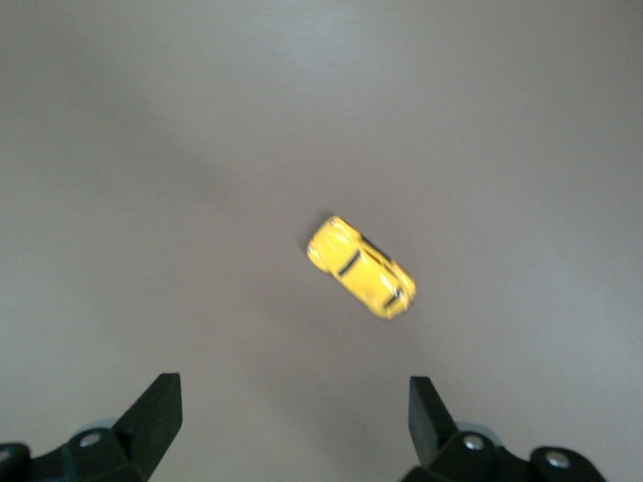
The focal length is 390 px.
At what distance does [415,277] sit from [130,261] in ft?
0.909

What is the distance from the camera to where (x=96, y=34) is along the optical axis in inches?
13.58

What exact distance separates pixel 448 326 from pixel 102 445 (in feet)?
1.048

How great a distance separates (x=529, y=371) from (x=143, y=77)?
45.2 cm

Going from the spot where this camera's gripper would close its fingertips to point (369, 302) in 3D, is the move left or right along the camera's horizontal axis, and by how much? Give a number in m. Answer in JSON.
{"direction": "right", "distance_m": 0.050}

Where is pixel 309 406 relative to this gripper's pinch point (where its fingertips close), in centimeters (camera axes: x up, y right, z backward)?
(-10.6, -0.3, -22.8)

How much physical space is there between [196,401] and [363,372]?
0.575ft

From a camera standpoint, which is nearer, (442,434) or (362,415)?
(442,434)

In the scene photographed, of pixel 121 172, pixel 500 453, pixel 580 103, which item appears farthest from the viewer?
pixel 121 172

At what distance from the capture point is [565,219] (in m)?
0.343

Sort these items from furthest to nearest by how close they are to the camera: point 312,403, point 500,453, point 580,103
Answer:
point 312,403, point 580,103, point 500,453

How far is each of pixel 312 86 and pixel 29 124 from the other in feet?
0.886

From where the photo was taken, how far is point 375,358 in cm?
37.9

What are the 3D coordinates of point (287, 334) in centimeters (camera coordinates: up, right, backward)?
(-9.1, -3.6, -38.2)

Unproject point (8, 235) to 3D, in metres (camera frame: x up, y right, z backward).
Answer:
(0.007, -0.315, -0.384)

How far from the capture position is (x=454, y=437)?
10.8 cm

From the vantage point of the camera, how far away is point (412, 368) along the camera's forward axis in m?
0.378

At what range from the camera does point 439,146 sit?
0.343m

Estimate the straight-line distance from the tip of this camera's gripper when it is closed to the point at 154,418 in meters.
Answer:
0.059

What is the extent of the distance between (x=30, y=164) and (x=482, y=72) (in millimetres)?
425

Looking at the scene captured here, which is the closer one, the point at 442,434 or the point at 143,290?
the point at 442,434

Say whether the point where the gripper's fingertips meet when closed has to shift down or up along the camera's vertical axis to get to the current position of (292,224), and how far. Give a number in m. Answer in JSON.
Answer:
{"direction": "up", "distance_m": 0.077}

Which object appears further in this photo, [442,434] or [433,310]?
[433,310]

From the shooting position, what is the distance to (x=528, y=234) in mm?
348

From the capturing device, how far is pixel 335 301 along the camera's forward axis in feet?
1.225

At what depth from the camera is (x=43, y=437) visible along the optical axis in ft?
1.384

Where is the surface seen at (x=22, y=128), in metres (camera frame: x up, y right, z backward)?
(0.108, -0.285, -0.364)
